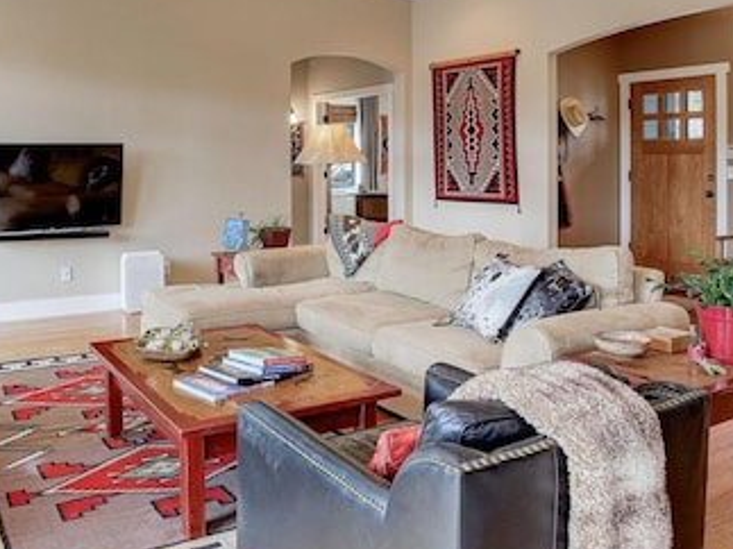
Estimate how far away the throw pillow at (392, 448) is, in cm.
181.7
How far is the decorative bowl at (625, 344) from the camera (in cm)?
282.4
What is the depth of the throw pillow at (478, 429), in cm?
151.6
